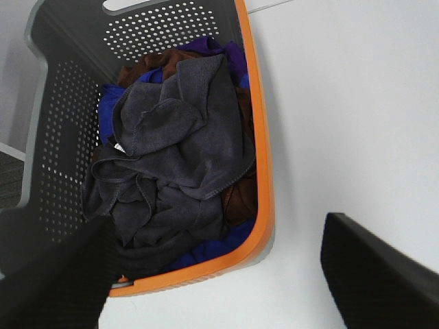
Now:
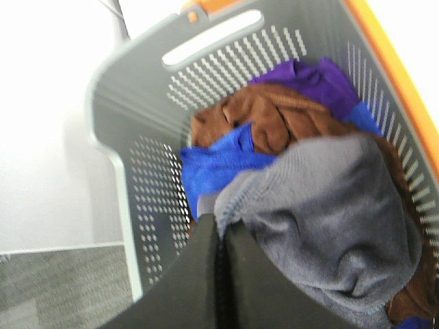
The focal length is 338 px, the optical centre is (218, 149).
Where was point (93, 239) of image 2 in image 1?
[8, 142]
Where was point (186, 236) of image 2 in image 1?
[90, 153]
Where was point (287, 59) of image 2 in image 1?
[204, 37]
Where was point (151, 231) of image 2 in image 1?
[58, 128]
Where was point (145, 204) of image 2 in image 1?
[59, 107]
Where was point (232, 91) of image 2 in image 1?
[158, 52]
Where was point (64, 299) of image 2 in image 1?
out of view
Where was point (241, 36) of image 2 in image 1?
[168, 3]
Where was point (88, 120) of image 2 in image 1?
[30, 22]
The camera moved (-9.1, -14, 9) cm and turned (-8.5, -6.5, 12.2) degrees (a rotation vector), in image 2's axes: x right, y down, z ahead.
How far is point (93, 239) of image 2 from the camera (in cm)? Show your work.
Same point in image 1: (8, 142)
Lens distortion: small
Corrected for the turn = (8, 142) rotated by (8.5, 6.5, -12.2) degrees = (55, 132)
Parallax in y = 132 - 239 = -107 px
Pixels from centre = 132 - 149 = -17 px
Depth = (focal length × move down - pixels from centre × move ahead) / parallax = (338 × (-14) - (-17) × 9) / (-107) = (-4732 - (-153)) / (-107) = -4579 / (-107) = 42.8 cm
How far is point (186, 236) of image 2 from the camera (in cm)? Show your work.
Same point in image 1: (90, 153)
Lens distortion: small
Corrected for the turn = (90, 153) rotated by (8.5, 6.5, -12.2) degrees = (130, 126)
Parallax in y = 126 - 236 = -110 px
Pixels from centre = 126 - 149 = -23 px
Depth = (focal length × move down - pixels from centre × move ahead) / parallax = (338 × (-14) - (-23) × 9) / (-110) = (-4732 - (-207)) / (-110) = -4525 / (-110) = 41.1 cm
